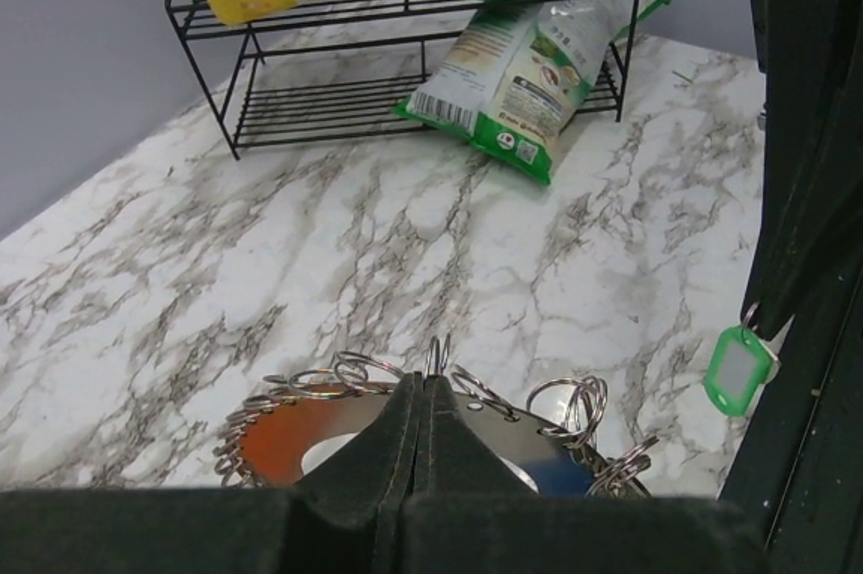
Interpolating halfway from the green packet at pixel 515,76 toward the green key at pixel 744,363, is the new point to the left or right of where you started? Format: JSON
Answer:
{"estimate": "right"}
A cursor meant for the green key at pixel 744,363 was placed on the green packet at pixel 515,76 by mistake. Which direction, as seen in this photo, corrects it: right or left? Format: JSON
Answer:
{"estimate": "right"}
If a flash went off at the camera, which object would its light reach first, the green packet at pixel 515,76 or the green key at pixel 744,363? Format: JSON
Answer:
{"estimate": "the green key"}
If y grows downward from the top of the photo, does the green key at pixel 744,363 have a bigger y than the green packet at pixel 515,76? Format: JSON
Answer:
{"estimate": "yes"}
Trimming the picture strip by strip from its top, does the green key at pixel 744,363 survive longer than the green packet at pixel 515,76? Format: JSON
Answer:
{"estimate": "yes"}
